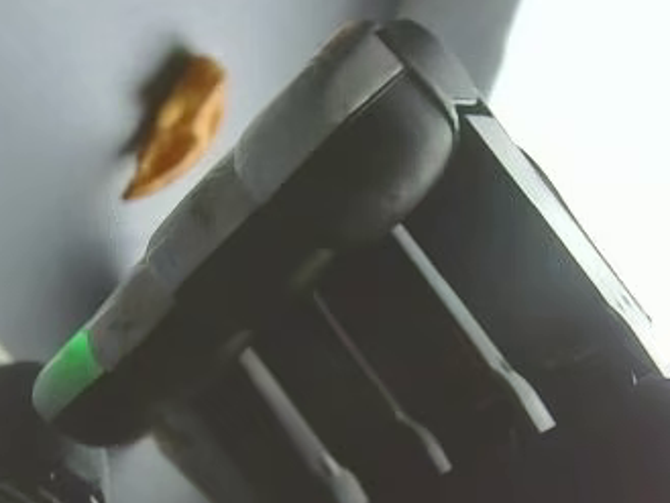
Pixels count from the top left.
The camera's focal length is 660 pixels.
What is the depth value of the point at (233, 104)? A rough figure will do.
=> 0.40 m from the camera.
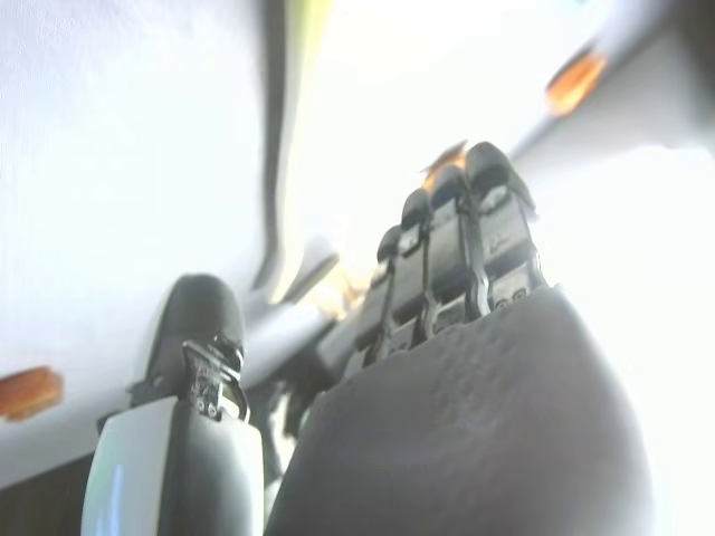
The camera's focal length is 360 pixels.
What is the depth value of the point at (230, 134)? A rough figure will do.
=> 0.19 m from the camera.
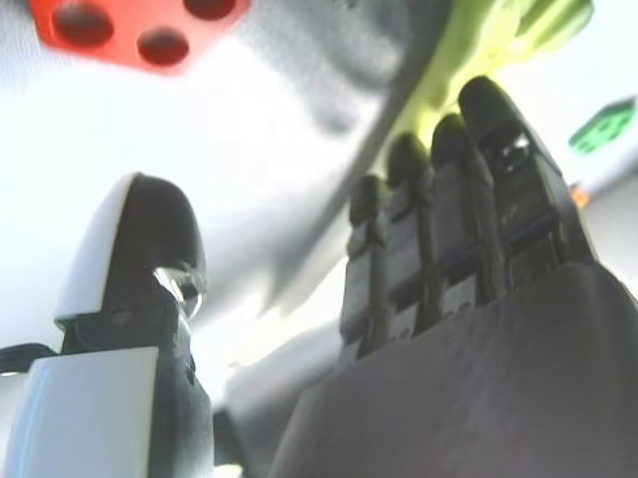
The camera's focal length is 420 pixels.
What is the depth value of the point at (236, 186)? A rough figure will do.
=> 0.20 m from the camera.
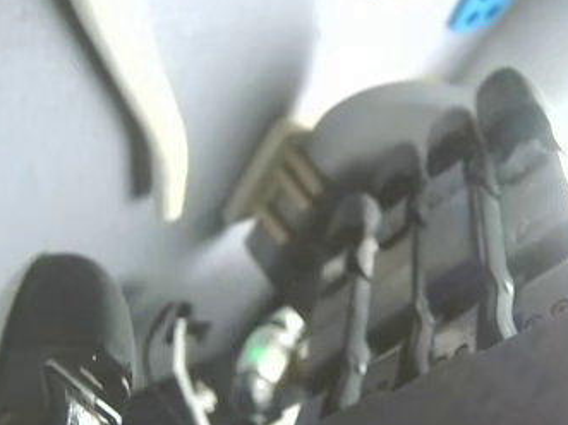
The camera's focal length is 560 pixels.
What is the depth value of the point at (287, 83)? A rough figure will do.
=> 0.35 m from the camera.
